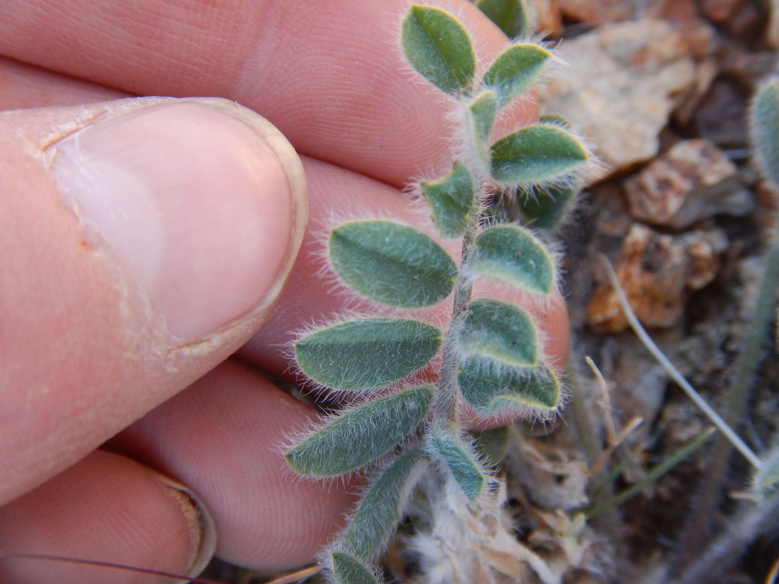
From the image, the width of the small rock at (x=621, y=89) is estimated at 1.2 cm.
Between the hairy stem at (x=450, y=339) and the small rock at (x=621, y=89), the object deeper in the scene is the small rock.
The 3D distance between the hairy stem at (x=450, y=339) and the small rock at (x=621, y=89) comes to 4.0 cm.
